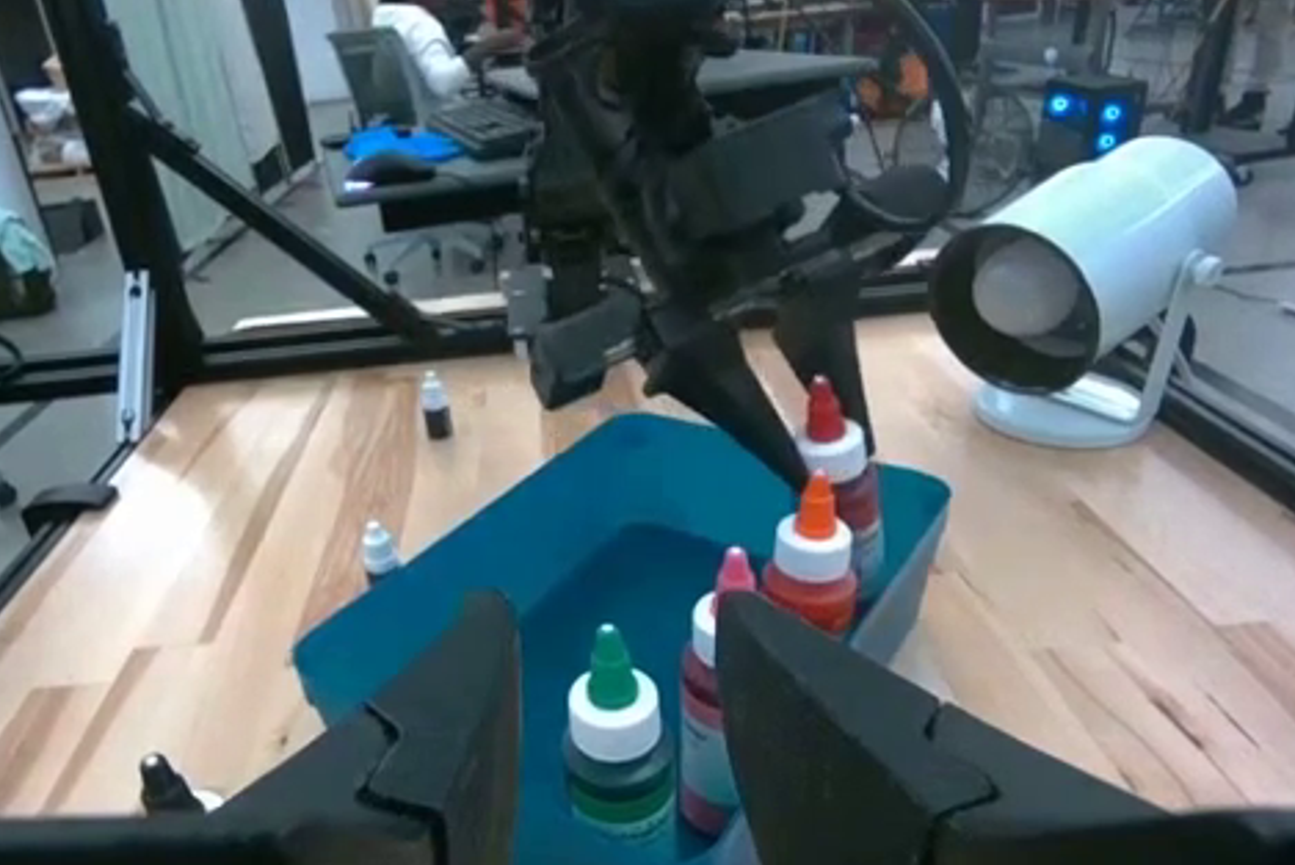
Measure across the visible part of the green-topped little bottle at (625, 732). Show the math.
True span ≈ 2.7 cm
Opposite edges: (570, 732), (661, 732)
Span in pixels = 661 - 570 = 91 px
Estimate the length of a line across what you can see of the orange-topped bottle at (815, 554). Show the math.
True span ≈ 2.6 cm
Opposite edges: (774, 554), (851, 554)
Span in pixels = 851 - 774 = 77 px
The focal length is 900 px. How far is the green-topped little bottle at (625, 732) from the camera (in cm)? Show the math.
Depth = focal length · true span / span in pixels = 900 · 2.7 / 91 = 26.7 cm
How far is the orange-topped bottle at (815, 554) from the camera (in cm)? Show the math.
Depth = focal length · true span / span in pixels = 900 · 2.6 / 77 = 30.4 cm
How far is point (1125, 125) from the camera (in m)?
3.733
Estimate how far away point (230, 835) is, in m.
0.035
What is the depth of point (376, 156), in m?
1.223
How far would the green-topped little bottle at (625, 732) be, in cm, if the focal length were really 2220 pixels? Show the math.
Depth = focal length · true span / span in pixels = 2220 · 2.7 / 91 = 65.9 cm
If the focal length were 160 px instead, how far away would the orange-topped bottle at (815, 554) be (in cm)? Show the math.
Depth = focal length · true span / span in pixels = 160 · 2.6 / 77 = 5.4 cm
